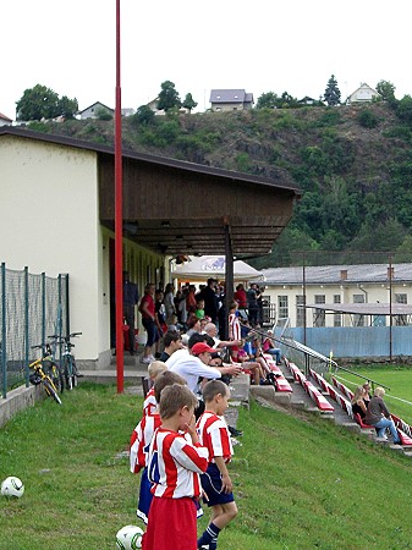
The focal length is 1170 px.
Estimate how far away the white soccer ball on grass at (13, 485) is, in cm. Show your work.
Opposite edges: (0, 487), (24, 487)
Real size ≈ 22.8 cm
Size in the image = 24 − 0 = 24 px
Distance from the camera = focal length × real size ÷ size in the image = 1170 × 22.8 ÷ 24 = 1111.5 cm
